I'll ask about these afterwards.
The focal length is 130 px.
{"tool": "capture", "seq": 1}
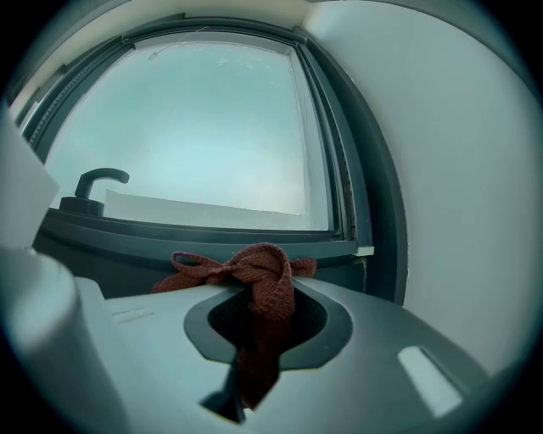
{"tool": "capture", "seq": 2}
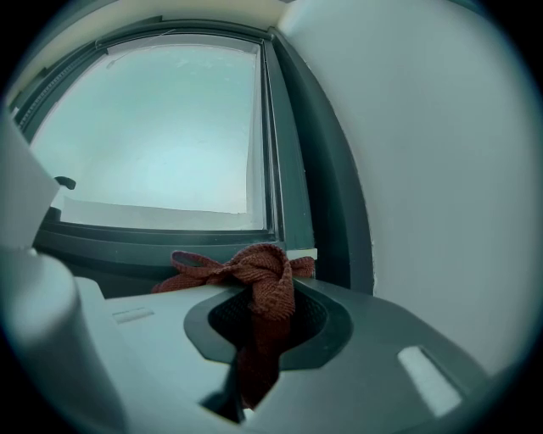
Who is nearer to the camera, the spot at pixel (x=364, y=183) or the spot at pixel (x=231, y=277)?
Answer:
the spot at pixel (x=231, y=277)
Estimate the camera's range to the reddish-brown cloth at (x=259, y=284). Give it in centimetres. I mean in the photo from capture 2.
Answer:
about 8.1 centimeters
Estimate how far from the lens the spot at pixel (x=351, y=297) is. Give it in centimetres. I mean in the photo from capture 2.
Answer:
about 6.1 centimeters
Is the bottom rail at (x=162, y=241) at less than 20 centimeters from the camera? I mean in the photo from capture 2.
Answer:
yep
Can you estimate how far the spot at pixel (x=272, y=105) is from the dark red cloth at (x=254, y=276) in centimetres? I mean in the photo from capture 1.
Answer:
about 33.2 centimeters
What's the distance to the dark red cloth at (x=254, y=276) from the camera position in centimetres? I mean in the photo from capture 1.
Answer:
about 8.4 centimeters
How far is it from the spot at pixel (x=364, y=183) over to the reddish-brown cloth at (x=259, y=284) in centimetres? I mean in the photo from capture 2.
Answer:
about 14.7 centimeters
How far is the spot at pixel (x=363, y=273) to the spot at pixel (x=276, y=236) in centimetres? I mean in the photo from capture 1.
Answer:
about 13.7 centimeters
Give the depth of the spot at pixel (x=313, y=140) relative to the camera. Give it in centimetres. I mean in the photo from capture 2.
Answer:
about 13.4 centimeters
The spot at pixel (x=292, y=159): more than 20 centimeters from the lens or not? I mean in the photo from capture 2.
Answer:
nope
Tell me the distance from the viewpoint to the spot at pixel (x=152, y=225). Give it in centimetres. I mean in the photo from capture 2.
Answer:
about 13.0 centimeters
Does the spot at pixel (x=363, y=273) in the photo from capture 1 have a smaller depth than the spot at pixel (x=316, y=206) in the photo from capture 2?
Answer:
nope
